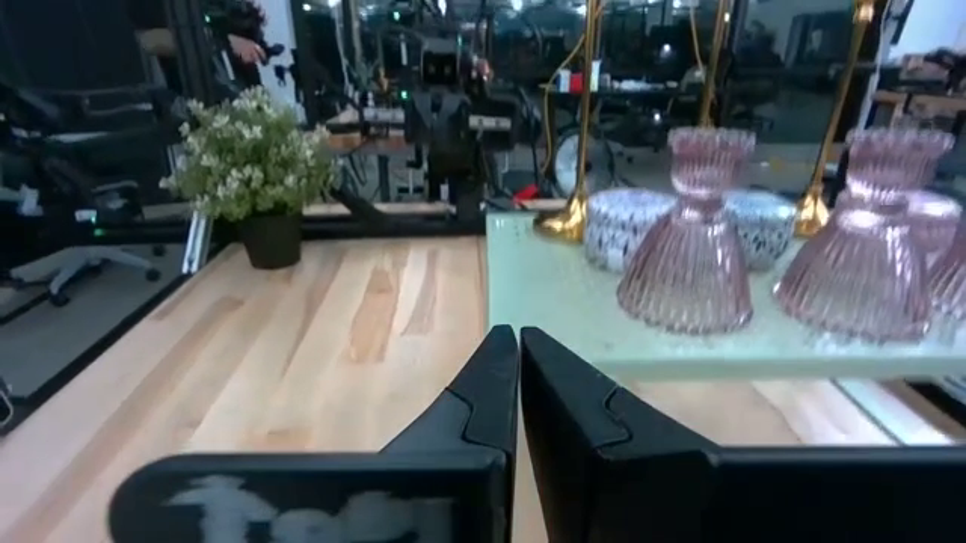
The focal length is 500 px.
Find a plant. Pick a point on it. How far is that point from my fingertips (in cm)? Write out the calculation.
Where the fingertips would meet: at (529, 354), depth ≈ 10.9 cm
Plant: at (254, 157), depth ≈ 56.0 cm
Forward = object depth - fingertip depth = 56.0 - 10.9 = 45.1 cm
Right of the fingertips ≈ -27.0 cm
Down from the fingertips ≈ -14.8 cm
Total distance = √(forward² + right² + down²) = √(45.1² + (-27.0)² + (-14.8)²) = 54.6 cm
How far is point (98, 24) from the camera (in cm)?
79.6
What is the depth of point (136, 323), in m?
0.526
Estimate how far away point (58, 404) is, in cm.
40.2
